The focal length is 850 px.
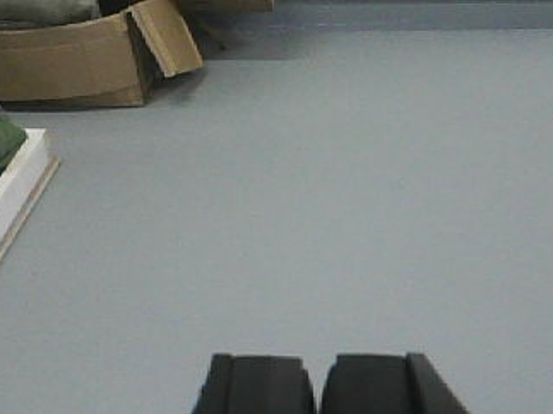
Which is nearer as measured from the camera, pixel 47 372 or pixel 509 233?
pixel 47 372

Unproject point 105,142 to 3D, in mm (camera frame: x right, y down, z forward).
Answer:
(-427, -161, 2145)

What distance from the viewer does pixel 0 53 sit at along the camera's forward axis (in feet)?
7.22

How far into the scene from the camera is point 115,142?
7.030ft

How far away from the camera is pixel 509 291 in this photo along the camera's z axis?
1.57 m

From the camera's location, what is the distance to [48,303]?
63.41 inches

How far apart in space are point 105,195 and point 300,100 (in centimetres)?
64.8

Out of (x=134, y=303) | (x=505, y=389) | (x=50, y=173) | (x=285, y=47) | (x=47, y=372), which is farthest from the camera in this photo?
(x=285, y=47)

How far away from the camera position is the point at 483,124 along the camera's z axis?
7.024 ft

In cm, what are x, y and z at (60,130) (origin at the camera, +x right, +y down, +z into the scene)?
(-55.2, -19.7, 221.1)

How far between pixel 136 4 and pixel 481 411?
1.45 metres

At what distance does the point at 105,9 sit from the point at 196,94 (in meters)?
0.36

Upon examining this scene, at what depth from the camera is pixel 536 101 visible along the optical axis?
2.23 meters

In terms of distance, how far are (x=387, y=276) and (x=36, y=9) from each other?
1.13 m

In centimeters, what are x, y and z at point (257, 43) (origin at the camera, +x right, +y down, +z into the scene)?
(-6.0, -51.7, 267.3)

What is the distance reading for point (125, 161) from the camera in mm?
2063

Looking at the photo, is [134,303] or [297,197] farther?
[297,197]

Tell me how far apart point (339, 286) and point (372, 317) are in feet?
0.34

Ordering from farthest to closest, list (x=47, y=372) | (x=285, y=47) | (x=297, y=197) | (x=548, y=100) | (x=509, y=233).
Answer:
(x=285, y=47)
(x=548, y=100)
(x=297, y=197)
(x=509, y=233)
(x=47, y=372)

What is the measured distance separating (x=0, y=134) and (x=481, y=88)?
1260mm

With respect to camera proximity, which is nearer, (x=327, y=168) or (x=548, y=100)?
(x=327, y=168)

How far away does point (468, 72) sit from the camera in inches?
94.71

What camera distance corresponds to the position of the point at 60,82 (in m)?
2.25
